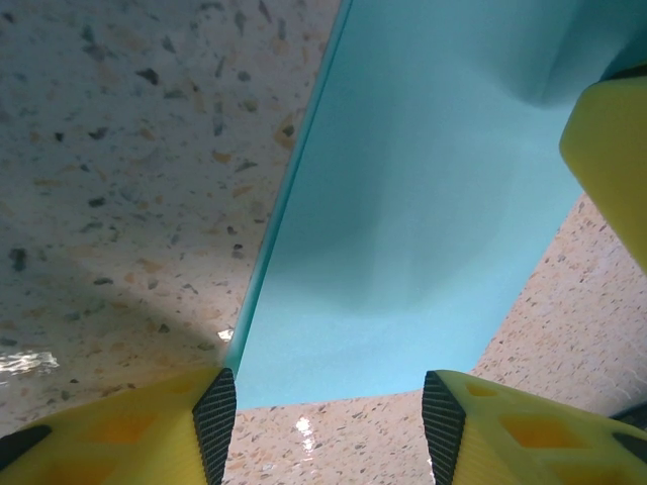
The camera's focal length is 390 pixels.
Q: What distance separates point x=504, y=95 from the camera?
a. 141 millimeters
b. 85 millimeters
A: b
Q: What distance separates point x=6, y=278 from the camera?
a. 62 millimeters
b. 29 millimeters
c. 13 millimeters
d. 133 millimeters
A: a
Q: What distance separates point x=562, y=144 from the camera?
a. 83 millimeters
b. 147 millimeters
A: a
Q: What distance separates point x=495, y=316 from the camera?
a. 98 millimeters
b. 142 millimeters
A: b
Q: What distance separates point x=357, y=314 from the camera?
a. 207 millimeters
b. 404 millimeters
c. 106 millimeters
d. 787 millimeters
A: c
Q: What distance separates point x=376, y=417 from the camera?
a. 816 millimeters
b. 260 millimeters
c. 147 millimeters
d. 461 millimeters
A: c
